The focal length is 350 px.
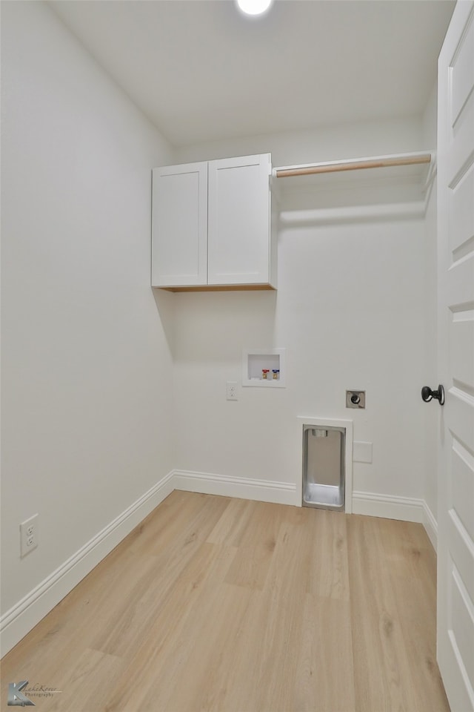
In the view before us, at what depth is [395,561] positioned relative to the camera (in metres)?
1.77

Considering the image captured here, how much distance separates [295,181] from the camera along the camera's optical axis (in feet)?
7.38

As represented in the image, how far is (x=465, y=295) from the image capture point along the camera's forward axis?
97 cm

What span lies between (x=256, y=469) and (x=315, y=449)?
43 cm

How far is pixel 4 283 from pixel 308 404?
1.78m

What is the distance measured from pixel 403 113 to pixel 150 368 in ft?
7.06

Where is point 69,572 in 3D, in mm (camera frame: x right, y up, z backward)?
(-742, -955, -1559)

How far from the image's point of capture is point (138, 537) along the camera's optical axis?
1979 millimetres

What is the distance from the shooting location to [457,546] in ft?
3.34

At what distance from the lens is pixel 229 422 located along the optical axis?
2.48 meters

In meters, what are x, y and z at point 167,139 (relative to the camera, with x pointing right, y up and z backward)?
(-0.47, 1.47, -2.39)

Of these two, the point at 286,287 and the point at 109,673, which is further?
the point at 286,287

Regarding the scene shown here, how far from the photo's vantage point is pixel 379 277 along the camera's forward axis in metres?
2.17

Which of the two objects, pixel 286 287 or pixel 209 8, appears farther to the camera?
pixel 286 287

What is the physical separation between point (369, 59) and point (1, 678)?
9.53ft

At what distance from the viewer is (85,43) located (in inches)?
63.2

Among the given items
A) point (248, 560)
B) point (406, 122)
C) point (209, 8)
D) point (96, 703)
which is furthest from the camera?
point (406, 122)

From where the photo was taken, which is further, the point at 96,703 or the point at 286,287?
the point at 286,287

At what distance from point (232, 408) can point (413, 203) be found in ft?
5.63

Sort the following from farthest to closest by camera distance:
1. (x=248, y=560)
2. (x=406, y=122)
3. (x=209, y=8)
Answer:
1. (x=406, y=122)
2. (x=248, y=560)
3. (x=209, y=8)

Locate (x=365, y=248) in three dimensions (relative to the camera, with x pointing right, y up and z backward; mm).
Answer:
(799, 670, -2189)

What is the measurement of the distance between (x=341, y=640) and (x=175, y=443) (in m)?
1.58

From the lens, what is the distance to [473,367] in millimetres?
911
